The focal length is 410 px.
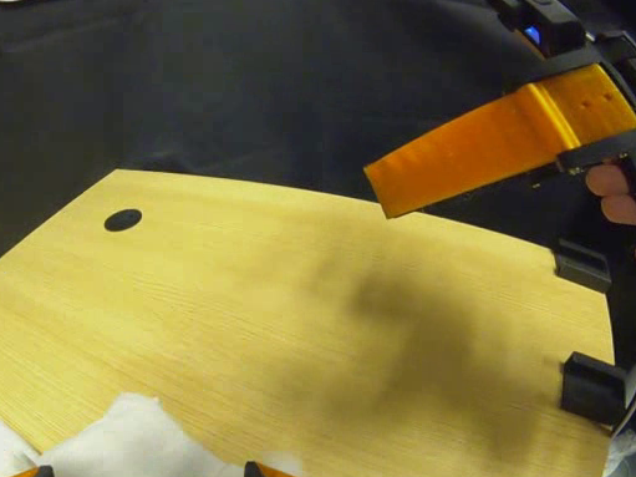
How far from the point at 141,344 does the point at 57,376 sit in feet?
0.280

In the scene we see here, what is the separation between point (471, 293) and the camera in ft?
1.342

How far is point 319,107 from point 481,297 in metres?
0.377

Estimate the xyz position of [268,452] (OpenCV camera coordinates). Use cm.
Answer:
(-2.4, 17.3, 25.1)

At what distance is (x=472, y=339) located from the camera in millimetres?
358

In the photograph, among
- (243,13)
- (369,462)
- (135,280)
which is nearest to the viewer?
(369,462)

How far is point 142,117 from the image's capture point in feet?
1.978

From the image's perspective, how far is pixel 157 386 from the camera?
0.939 ft

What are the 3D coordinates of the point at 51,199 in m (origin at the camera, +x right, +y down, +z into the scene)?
(-0.369, -0.078, 0.475)

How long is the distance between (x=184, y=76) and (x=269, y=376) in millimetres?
534

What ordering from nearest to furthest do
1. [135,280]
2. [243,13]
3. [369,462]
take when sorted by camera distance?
[369,462]
[135,280]
[243,13]

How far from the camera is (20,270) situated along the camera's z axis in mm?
387

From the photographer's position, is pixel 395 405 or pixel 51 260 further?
pixel 51 260

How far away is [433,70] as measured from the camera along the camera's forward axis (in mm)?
530

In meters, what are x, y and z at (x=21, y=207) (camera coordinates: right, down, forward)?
(-0.382, -0.064, 0.423)

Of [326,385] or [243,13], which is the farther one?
[243,13]

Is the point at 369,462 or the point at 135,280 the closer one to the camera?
the point at 369,462

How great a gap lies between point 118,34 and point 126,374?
54.9 centimetres

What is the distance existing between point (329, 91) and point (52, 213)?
0.463m

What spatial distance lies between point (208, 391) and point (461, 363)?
228mm

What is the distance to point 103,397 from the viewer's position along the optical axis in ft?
0.855

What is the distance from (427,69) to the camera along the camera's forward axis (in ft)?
1.745

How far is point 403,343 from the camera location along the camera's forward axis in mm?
352
